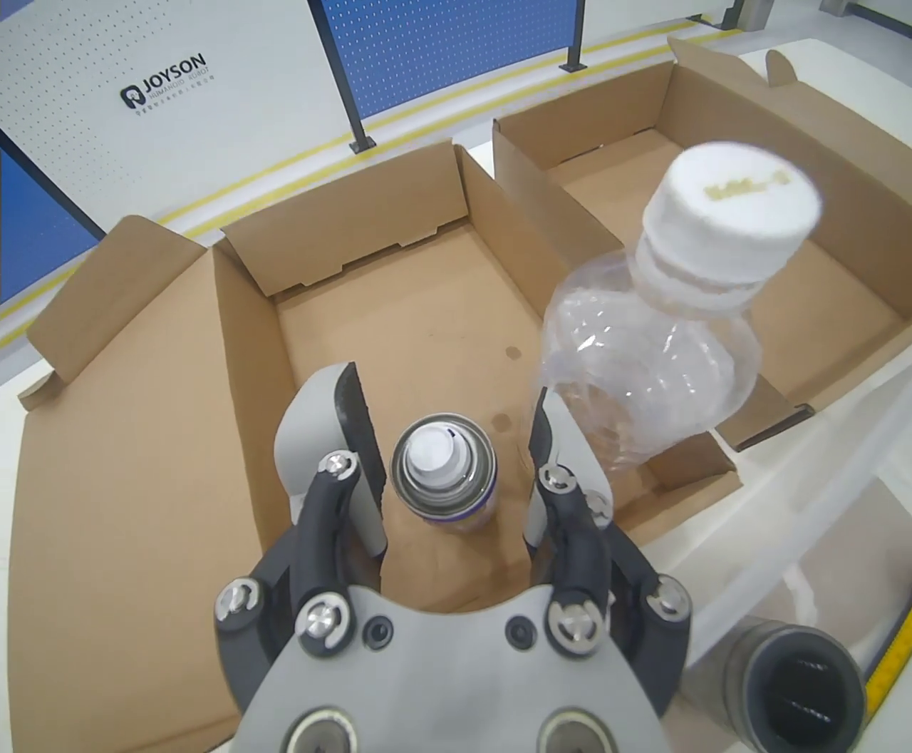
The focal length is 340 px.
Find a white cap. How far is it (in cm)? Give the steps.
Position in the image: (438, 458)
Opposite edges: (427, 424), (448, 487)
Span in pixels = √((448 − 427)² + (487 − 424)²) = 66 px
True span ≈ 2.4 cm
Distance from the camera = focal length × true span ÷ span in pixels = 340 × 2.4 ÷ 66 = 12.4 cm
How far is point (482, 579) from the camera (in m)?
0.20
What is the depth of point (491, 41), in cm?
183.7
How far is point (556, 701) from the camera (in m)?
0.05
